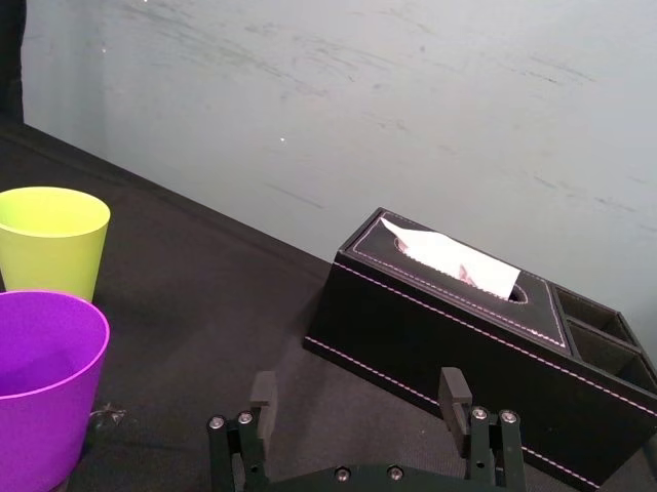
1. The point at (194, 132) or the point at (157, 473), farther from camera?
the point at (194, 132)
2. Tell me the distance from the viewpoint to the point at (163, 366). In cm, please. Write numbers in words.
twenty-seven centimetres
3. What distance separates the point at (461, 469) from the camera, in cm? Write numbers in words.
twenty-eight centimetres
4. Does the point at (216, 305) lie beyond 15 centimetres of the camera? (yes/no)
yes
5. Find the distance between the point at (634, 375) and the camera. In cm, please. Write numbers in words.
thirty-one centimetres
